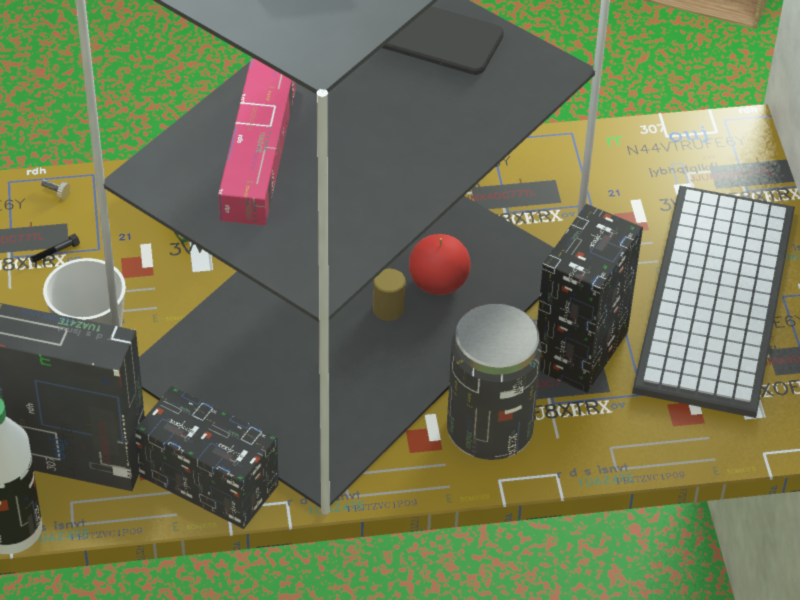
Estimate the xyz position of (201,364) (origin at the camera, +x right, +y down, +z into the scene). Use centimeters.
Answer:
(-20.7, 6.7, 243.1)

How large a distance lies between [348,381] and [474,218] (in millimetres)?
271

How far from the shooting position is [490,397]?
7.484ft

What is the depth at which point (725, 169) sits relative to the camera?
104.03 inches

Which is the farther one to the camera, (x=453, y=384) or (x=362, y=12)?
(x=453, y=384)

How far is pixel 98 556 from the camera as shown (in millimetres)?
2293

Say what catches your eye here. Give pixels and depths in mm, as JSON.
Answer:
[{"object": "jar", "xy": [493, 381], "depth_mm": 2262}, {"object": "cylinder", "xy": [389, 295], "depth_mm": 2443}]

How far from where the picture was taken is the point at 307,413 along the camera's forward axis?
2.391 metres

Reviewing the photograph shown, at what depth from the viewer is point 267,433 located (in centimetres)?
228.1

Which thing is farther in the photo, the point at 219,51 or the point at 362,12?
the point at 219,51

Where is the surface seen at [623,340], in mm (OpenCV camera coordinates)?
(237, 43, 2472)

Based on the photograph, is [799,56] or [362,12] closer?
[362,12]

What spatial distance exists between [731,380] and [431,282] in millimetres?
330

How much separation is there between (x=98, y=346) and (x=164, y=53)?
1.633 m

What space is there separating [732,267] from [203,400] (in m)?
0.591

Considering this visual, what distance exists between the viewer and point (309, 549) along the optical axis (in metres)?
3.137

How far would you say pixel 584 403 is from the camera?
2.414 meters

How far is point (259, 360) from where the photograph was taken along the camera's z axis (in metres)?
2.436
